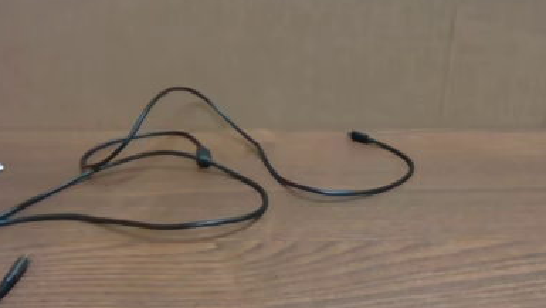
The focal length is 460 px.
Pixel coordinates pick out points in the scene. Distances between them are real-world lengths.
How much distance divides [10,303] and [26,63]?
1.221 feet

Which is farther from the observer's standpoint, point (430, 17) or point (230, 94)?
point (230, 94)

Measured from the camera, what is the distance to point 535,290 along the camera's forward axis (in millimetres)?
321

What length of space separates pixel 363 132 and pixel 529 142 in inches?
8.37

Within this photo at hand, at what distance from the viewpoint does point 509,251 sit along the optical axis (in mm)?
363

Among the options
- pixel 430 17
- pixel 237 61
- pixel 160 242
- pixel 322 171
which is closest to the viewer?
pixel 160 242

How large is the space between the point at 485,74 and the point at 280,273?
394 mm

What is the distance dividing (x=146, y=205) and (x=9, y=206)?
13.6cm

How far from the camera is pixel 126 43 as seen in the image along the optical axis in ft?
1.992

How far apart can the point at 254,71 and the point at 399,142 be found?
20.4cm

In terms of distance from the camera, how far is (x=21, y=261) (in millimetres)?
394

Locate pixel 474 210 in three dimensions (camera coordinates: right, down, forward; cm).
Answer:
(19.4, 5.4, 42.2)

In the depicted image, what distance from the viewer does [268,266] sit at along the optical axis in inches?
14.68

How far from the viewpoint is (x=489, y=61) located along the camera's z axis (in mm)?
567

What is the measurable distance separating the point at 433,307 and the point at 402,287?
2.9cm

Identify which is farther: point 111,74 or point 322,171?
point 111,74

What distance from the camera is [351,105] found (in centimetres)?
60.8

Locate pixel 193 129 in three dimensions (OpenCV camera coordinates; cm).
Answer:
(-10.3, -3.1, 63.6)

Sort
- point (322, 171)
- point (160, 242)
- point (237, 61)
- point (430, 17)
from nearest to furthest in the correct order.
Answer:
point (160, 242) → point (322, 171) → point (430, 17) → point (237, 61)

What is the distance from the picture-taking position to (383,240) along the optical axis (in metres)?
0.391

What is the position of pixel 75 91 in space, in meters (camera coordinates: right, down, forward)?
(-0.252, -0.079, 0.641)

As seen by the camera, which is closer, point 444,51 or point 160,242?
point 160,242

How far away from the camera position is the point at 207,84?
61.7 centimetres
